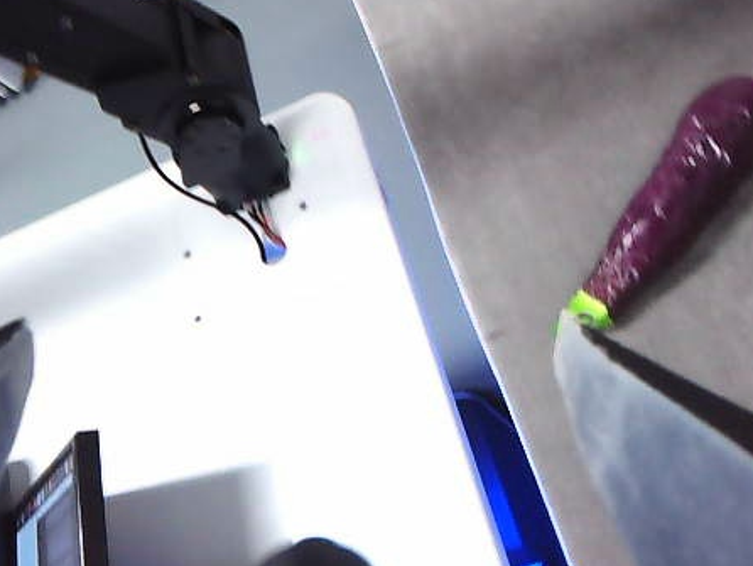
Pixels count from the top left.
the eggplant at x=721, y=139 ahead of fingertips along the tool axis: 25 centimeters
the eggplant left or right of hand: right
